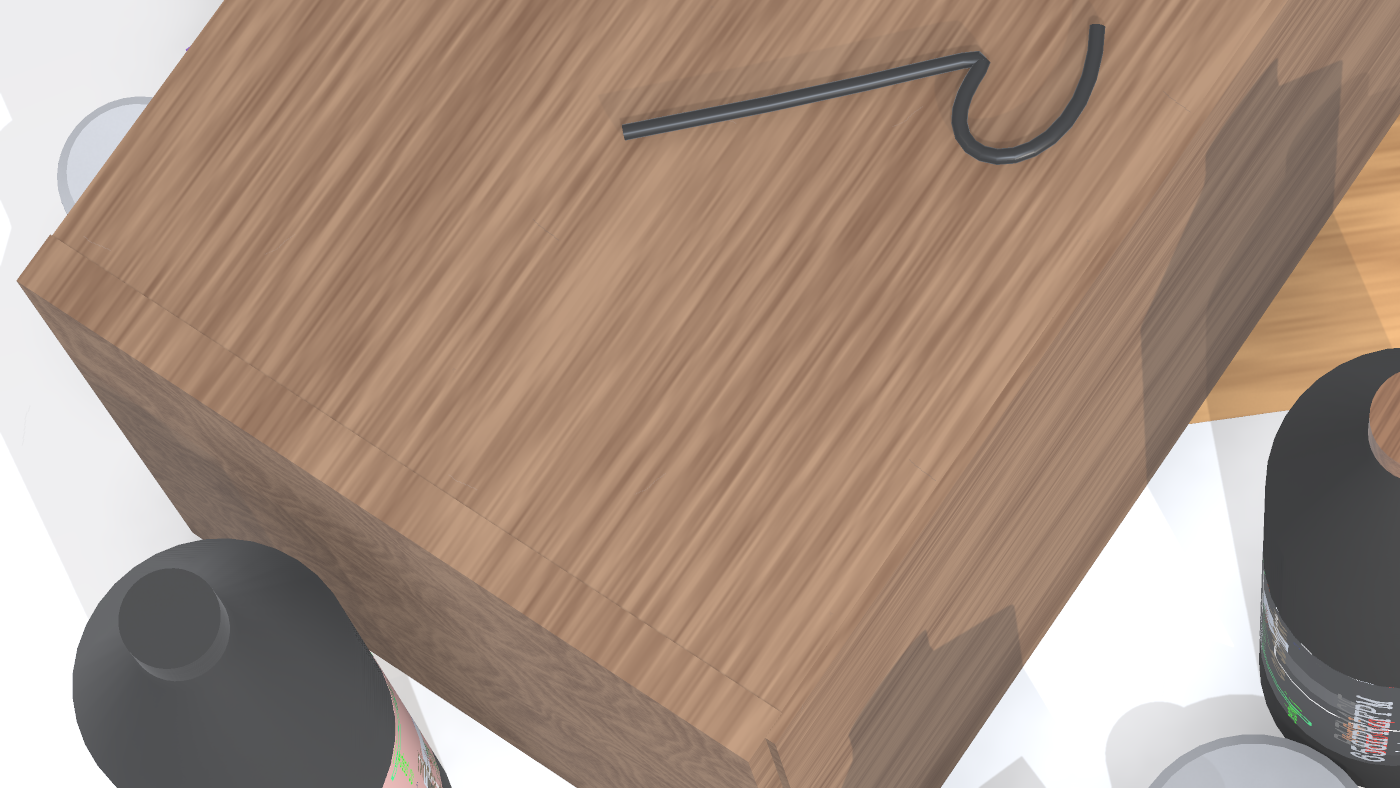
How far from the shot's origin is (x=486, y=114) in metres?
1.669

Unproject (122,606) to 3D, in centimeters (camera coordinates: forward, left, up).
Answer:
(162.7, 16.7, -6.2)

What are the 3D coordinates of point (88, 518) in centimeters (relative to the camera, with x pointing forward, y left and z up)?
(196.1, 21.3, -4.3)

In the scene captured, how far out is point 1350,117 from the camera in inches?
73.68

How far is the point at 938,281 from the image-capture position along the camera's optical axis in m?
1.642

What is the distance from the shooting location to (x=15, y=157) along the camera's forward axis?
6.561 feet

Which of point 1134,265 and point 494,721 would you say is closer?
point 1134,265

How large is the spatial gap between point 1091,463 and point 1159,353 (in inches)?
1.64

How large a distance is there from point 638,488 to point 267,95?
0.547 feet

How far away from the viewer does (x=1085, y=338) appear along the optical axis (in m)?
1.677

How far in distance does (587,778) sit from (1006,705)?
0.487 feet

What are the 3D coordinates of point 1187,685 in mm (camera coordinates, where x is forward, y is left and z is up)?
(1910, -166, -99)

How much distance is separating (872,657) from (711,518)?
0.073 m

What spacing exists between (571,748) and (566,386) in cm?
22.2

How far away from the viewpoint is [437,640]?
1.800 metres

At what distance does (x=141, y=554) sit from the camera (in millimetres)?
1955

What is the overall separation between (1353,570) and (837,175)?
192 millimetres

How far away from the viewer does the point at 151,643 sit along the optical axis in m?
1.623

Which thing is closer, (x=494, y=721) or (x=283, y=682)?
(x=283, y=682)

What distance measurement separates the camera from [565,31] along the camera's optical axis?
1674 mm
